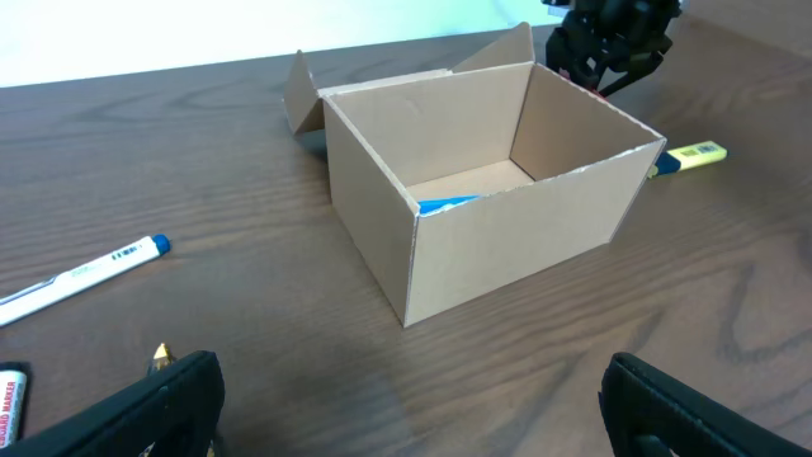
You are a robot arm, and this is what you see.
Prompt: Quick question: the marker near x=69, y=283 or the cardboard box near x=484, y=128, which is farther from the gripper's fingertips?
Response: cardboard box

Prompt: Toward which side of the picture must the yellow highlighter near x=687, y=158 be pushed to come into line with the gripper?
Response: left

Prompt: Does the marker near x=69, y=283 lie farther from the camera than the yellow highlighter near x=687, y=158, or closer to it?
Response: closer

Prompt: From the marker near x=69, y=283, is the yellow highlighter near x=687, y=158 down or up in the frame?
Response: up

